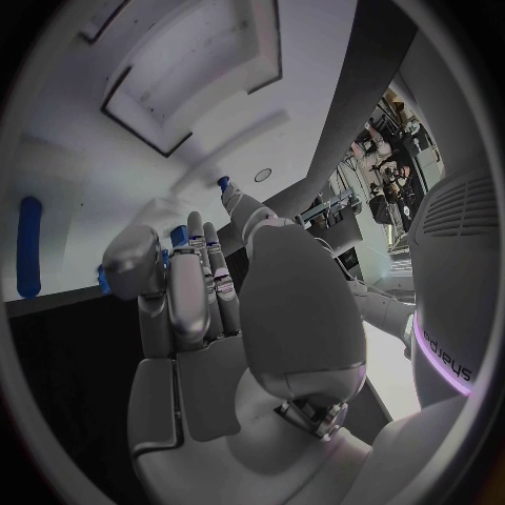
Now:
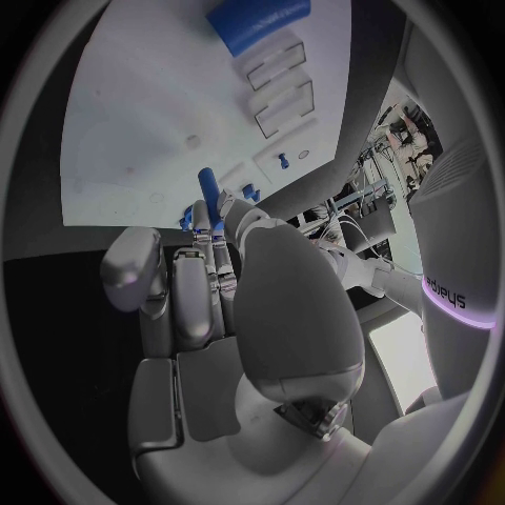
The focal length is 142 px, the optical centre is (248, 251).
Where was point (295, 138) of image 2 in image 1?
[245, 150]
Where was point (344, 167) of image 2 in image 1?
[316, 185]
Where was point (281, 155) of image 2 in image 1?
[221, 180]
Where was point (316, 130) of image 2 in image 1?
[283, 136]
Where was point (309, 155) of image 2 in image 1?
[272, 175]
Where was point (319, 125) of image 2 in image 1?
[289, 127]
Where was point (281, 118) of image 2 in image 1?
[196, 103]
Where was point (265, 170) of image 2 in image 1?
[201, 205]
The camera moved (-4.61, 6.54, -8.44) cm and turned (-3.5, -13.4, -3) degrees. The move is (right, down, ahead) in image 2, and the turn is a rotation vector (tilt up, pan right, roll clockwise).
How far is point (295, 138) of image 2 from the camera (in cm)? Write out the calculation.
Same point in image 1: (245, 150)
Lens distortion: too large to triangulate
Depth ≈ 18.5 cm
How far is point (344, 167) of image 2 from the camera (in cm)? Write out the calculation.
Same point in image 1: (316, 185)
Lens distortion: too large to triangulate
Depth ≈ 35.9 cm
